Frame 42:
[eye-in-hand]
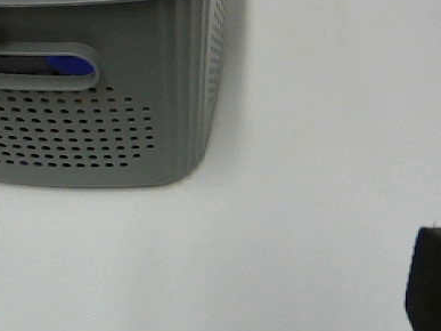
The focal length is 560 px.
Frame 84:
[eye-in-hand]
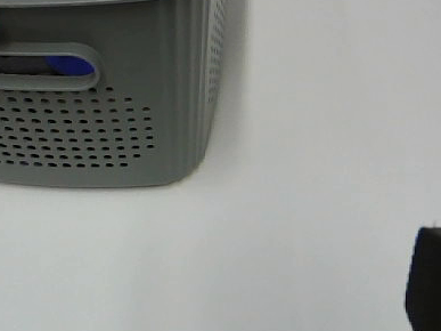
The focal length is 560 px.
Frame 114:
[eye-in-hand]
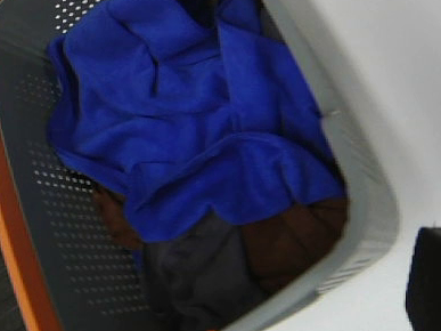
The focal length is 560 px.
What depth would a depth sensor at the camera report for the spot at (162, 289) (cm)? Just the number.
50.9
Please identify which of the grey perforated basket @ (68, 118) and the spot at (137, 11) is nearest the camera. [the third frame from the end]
spot at (137, 11)
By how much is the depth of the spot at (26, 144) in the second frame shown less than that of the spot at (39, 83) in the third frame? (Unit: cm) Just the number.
19.4
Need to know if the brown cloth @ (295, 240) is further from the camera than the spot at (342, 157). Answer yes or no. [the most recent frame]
Yes
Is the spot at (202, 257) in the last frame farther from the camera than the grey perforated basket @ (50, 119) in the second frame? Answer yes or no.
Yes
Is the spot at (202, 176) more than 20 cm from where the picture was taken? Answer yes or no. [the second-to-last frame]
Yes
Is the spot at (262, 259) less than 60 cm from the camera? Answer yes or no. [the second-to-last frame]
Yes
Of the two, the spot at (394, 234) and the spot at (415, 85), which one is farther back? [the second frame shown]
spot at (415, 85)
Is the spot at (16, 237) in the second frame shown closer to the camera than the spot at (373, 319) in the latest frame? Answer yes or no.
Yes
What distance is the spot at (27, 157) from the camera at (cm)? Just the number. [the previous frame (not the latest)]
38.8
